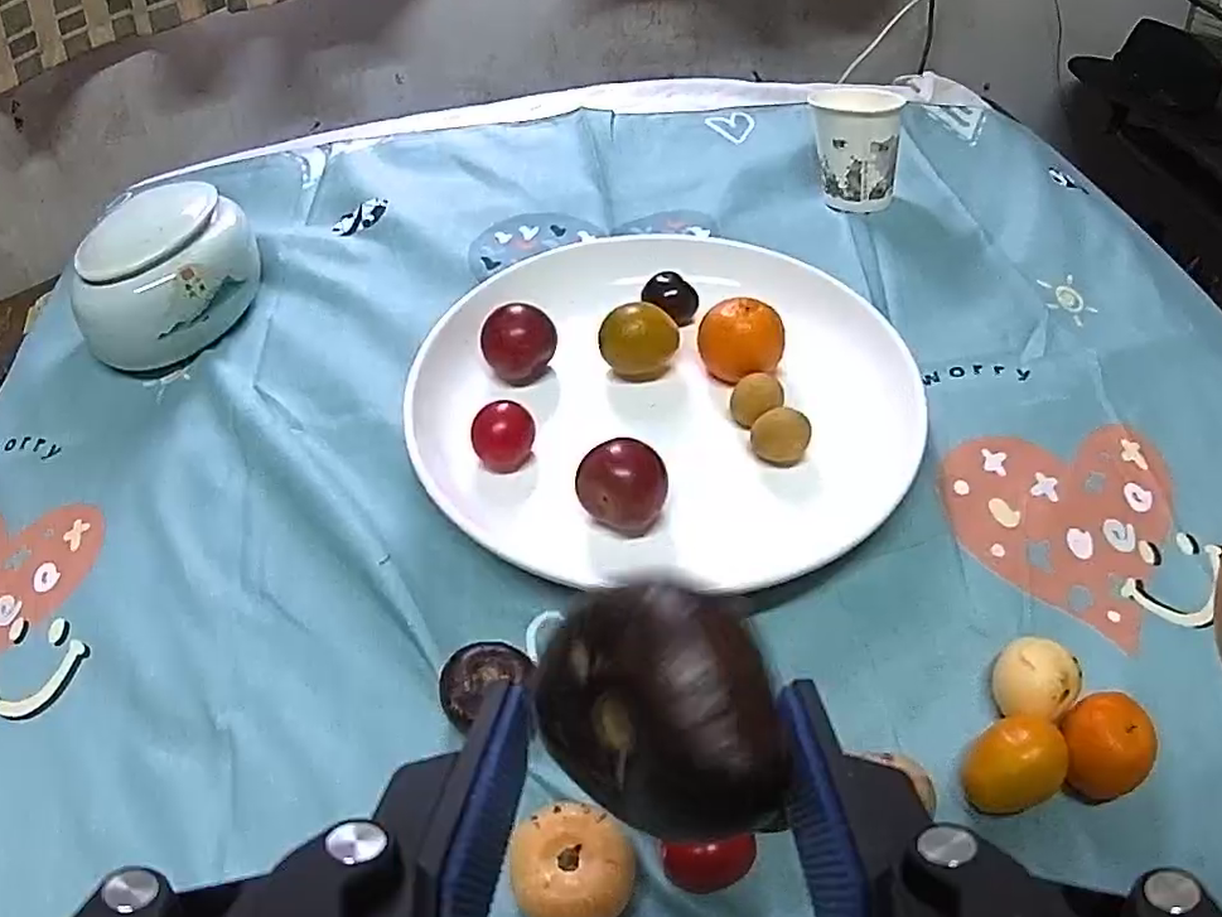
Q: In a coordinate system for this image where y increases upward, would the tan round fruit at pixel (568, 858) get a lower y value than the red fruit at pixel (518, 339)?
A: yes
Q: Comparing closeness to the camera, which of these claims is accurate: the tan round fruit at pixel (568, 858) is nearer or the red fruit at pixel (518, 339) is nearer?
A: the tan round fruit is nearer
